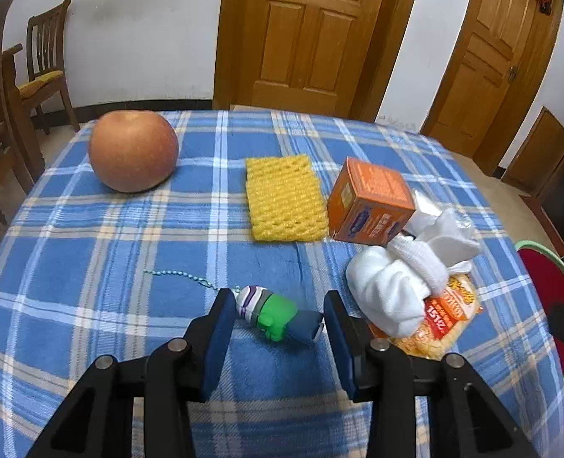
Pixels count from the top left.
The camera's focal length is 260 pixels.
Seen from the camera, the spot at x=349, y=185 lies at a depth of 16.5 cm.
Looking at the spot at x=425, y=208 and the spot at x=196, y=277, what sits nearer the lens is the spot at x=196, y=277.
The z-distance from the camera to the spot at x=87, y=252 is 14.5 cm.
